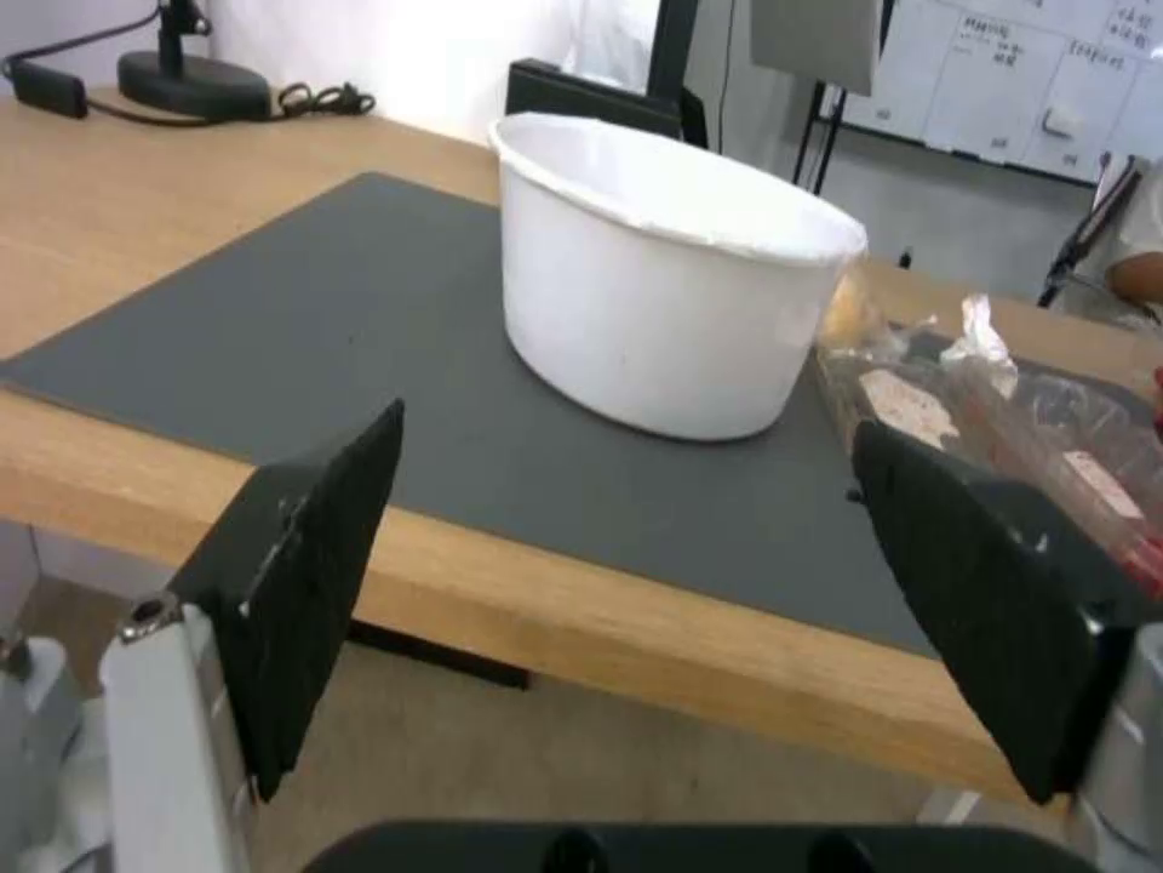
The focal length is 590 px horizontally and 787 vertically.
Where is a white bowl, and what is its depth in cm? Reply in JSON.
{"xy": [662, 274], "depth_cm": 27.9}
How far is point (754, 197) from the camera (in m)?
0.428
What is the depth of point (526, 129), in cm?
39.8
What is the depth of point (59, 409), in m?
0.250
